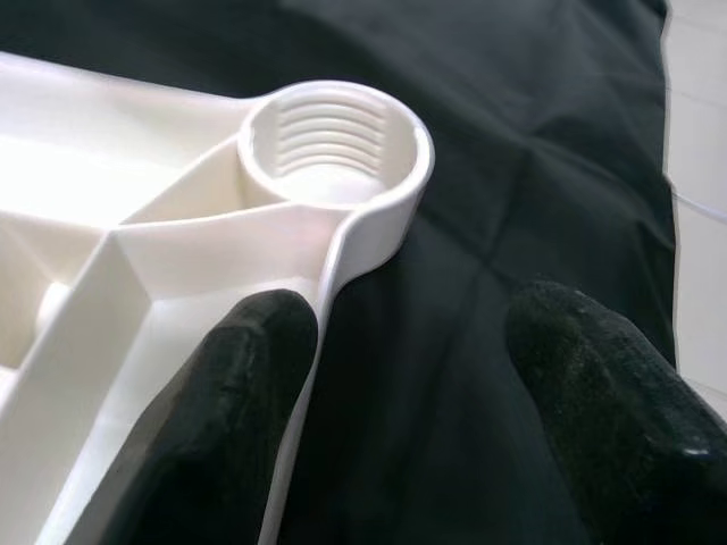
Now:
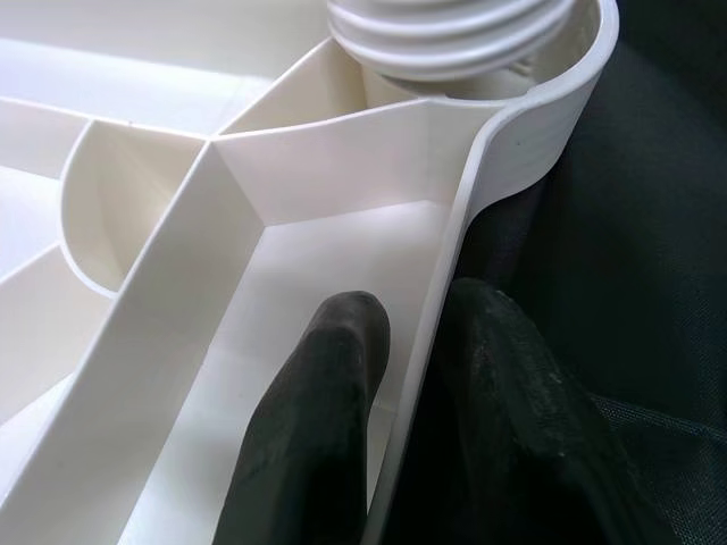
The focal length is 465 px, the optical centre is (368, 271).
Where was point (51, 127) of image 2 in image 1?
out of view
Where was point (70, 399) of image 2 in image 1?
out of view
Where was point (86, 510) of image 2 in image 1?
out of view
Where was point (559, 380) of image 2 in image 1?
on the gripper
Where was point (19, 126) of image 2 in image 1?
out of view
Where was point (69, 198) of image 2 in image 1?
out of view
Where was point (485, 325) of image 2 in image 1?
on the gripper
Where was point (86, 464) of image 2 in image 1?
out of view
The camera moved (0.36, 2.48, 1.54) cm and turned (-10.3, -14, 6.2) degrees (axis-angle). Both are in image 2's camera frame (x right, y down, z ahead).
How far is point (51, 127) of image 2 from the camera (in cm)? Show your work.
In image 1: out of view, so can't triangulate
Depth ~ 14.4 cm
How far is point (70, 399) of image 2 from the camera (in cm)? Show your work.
In image 1: out of view, so can't triangulate
Depth ~ 9.2 cm
